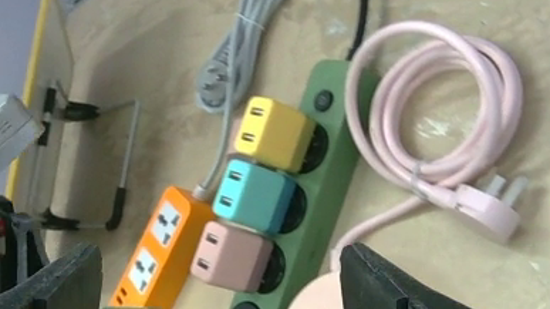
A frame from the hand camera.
Holding the gripper still, which way must the plug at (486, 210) be shifted, right or left as the camera sees it, to end up at the gripper?
left
Would choosing the orange power strip be an error if the request was for whichever of the orange power strip and the plug is further left in the image?
no
